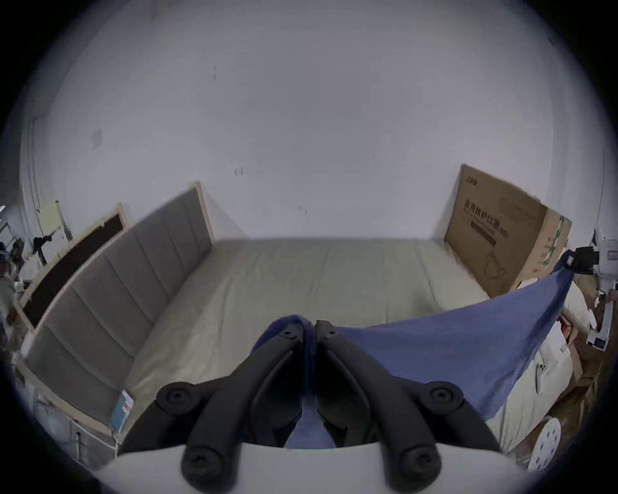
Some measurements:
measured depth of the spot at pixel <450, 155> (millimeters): 727
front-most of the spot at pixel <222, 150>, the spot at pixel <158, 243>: spot at pixel <158, 243>
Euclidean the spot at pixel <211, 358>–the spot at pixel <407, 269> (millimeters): 867
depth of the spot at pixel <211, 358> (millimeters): 451
